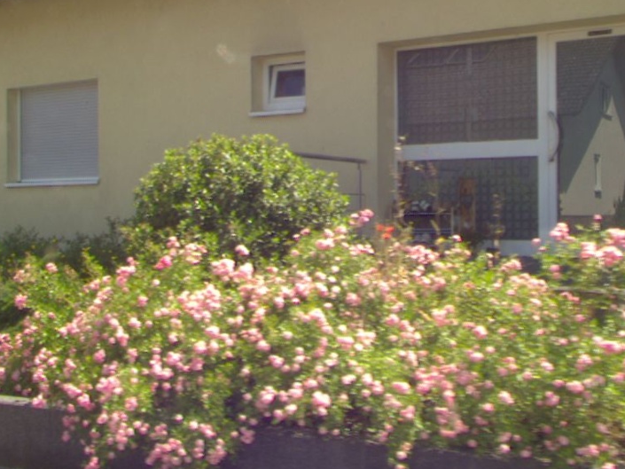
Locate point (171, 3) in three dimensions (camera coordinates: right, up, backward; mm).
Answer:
(-1597, 2525, -9815)

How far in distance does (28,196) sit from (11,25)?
7.12 ft

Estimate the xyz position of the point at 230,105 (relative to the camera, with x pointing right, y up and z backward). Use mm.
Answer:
(-891, 1344, -9405)

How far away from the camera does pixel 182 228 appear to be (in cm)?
593

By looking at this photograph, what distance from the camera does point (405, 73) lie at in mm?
8790

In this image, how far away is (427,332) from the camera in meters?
5.10

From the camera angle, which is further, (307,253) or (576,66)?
(576,66)

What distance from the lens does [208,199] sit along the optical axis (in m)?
5.99

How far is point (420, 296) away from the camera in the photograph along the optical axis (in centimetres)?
492

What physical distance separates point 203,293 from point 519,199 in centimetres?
426

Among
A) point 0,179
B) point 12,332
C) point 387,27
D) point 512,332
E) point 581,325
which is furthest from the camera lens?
point 0,179

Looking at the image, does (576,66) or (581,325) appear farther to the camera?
(576,66)

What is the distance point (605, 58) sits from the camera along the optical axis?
25.0 feet

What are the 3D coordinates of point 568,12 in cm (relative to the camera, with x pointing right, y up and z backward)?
(222, 185, -745)

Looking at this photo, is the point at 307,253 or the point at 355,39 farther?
the point at 355,39

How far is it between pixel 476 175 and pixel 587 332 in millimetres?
4560

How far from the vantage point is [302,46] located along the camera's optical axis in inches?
350

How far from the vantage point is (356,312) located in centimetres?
468

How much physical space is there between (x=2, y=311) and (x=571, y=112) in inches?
203

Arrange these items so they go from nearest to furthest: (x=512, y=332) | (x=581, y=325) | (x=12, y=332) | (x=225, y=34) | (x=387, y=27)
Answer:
(x=581, y=325)
(x=512, y=332)
(x=12, y=332)
(x=387, y=27)
(x=225, y=34)

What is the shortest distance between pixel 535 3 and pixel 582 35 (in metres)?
0.56

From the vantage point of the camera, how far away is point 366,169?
28.0ft

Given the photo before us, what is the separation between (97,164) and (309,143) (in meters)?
3.21
